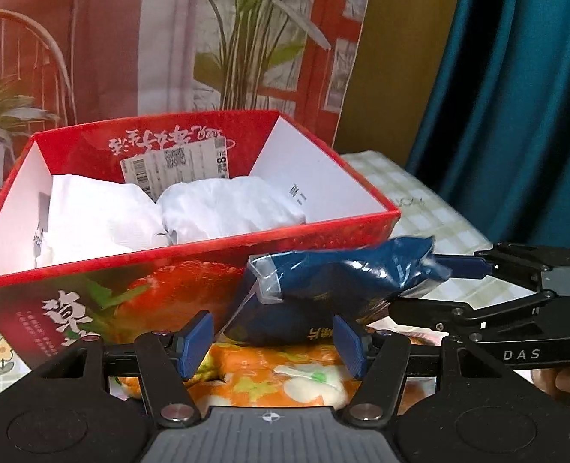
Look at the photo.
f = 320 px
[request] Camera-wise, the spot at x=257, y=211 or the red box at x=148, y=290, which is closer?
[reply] Pretty sure it's the red box at x=148, y=290.
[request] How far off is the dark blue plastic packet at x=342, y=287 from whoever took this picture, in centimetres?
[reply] The dark blue plastic packet at x=342, y=287 sits about 15.4 centimetres away.
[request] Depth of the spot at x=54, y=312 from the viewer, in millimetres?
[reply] Its depth is about 149 millimetres.
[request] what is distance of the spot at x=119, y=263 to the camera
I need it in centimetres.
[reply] Roughly 15.2 centimetres from the viewpoint.
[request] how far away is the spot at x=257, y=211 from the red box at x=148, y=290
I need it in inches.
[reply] Straight line: 6.3 inches.
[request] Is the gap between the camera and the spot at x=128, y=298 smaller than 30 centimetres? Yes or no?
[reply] yes
